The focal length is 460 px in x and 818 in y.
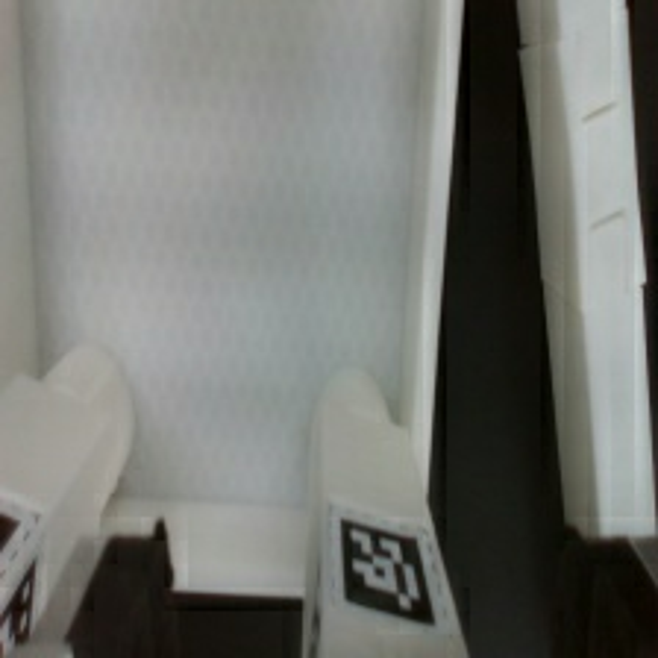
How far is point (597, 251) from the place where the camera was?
0.501ft

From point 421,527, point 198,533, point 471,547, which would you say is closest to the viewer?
point 421,527

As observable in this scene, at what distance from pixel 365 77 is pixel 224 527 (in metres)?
0.112

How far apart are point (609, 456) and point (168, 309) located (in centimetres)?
16.4

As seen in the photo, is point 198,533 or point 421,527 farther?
point 198,533

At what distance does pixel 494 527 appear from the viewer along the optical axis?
0.200 m

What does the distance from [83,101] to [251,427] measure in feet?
0.301

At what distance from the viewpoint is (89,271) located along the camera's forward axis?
178 mm

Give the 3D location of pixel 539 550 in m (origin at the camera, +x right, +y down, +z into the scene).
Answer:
(0.089, 0.056, 0.203)

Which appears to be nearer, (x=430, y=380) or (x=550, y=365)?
(x=430, y=380)

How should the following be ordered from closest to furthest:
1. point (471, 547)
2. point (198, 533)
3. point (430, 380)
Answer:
point (430, 380)
point (198, 533)
point (471, 547)

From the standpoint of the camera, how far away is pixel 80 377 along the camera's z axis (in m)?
0.169

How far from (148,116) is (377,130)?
0.275ft

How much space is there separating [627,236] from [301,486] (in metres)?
0.129

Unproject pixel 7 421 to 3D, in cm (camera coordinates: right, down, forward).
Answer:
(-9.9, 1.7, 14.1)

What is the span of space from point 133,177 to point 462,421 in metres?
0.140

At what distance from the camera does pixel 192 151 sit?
0.172 m

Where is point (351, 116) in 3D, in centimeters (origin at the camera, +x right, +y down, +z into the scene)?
(0.6, -4.3, 17.2)

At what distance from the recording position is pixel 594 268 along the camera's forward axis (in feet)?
0.504

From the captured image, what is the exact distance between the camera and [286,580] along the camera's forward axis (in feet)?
0.554

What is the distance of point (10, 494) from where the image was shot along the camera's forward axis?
4.87 inches

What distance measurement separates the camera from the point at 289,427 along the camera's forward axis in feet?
0.623

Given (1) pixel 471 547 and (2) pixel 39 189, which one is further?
(1) pixel 471 547
